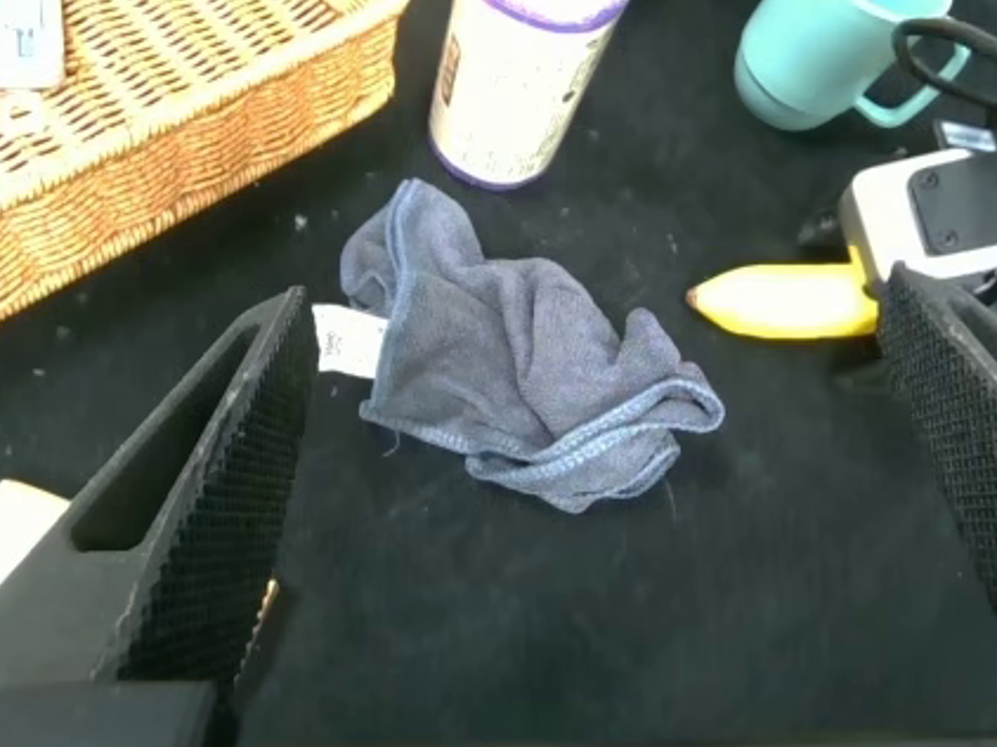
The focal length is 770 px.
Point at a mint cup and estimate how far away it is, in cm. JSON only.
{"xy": [832, 13], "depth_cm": 35.5}
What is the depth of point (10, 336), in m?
0.287
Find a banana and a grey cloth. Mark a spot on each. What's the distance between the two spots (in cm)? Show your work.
Banana: pixel (787, 303), depth ≈ 35.2 cm
Grey cloth: pixel (516, 367), depth ≈ 29.0 cm
Gap in the image plane ≈ 12.6 cm
Depth gap = 35.2 - 29.0 = 6.2 cm
Distance = sqrt(gap in the image plane^2 + depth gap^2) = sqrt(12.6^2 + 6.2^2) = 14.0 cm
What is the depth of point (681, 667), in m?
0.294
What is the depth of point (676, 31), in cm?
44.3
